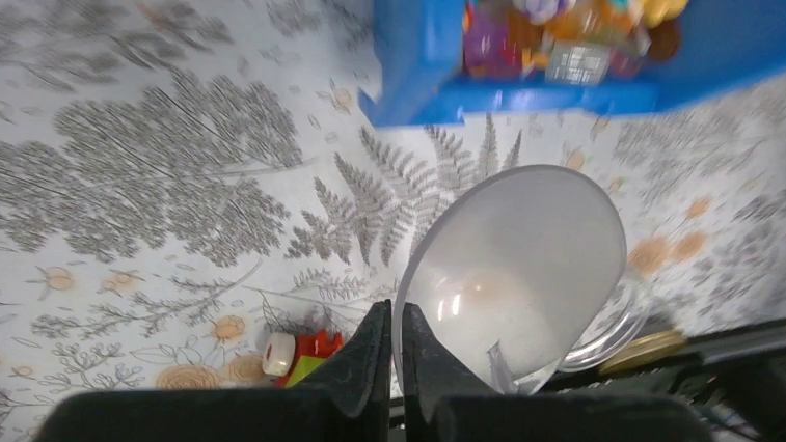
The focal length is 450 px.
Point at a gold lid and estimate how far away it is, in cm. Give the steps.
Pixel: (654, 347)
Edges: (601, 365), (684, 337)
Span in pixels = sqrt((684 - 601)**2 + (365 - 337)**2) = 88 px
Real span ~ 7.6 cm
Distance from the camera = focal length * real span / span in pixels = 450 * 7.6 / 88 = 38.9 cm
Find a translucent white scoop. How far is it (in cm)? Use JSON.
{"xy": [514, 270], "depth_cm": 16.3}
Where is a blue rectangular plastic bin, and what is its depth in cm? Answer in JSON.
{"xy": [750, 38], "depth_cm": 17.1}
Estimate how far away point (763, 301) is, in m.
0.451
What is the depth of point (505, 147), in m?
0.270
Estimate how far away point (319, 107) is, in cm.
22.7
